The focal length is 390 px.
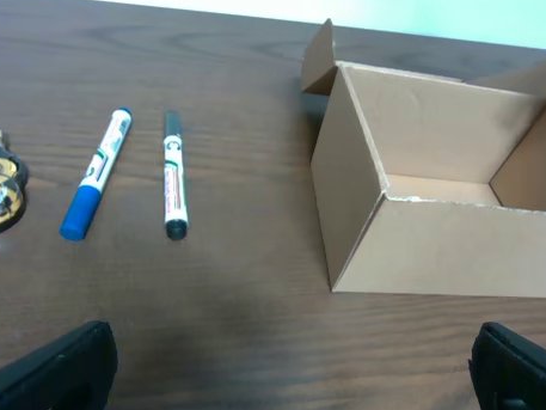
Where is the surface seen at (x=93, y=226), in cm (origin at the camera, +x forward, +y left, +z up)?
(27.2, 12.3, -1.5)

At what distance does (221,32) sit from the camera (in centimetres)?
51.4

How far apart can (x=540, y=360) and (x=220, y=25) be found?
21.64 inches

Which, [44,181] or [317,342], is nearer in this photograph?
[317,342]

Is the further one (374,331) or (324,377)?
(374,331)

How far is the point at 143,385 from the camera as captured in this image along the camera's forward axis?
20.8 cm

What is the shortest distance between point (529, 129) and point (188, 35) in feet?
1.313

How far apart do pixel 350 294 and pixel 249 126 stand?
0.197m

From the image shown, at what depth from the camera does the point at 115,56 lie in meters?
0.428

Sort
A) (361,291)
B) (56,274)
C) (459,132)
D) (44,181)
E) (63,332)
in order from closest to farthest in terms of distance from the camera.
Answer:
1. (63,332)
2. (56,274)
3. (361,291)
4. (44,181)
5. (459,132)

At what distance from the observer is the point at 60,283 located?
0.240 meters

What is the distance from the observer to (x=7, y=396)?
0.208ft

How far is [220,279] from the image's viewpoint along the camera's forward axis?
25.9cm

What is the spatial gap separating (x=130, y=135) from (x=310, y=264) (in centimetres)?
19.4

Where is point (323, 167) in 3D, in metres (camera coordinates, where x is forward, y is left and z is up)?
(0.313, -0.041, 0.030)

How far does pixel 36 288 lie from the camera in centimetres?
23.6

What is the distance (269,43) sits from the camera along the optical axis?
520 millimetres
